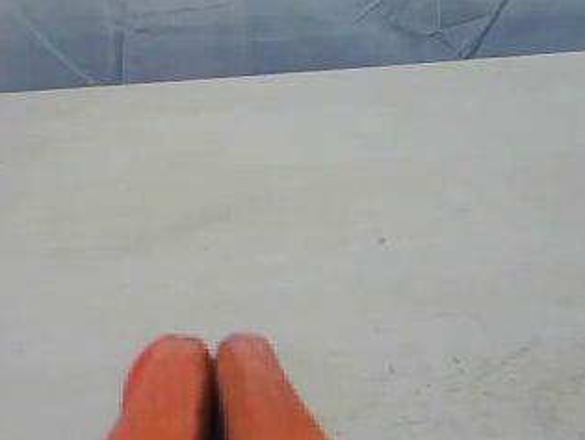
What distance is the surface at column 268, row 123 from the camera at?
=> 58.7 centimetres.
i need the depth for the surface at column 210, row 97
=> 62.5 centimetres.
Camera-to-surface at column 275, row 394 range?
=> 10.0 centimetres.
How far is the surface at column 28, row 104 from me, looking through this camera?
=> 62.4 centimetres.
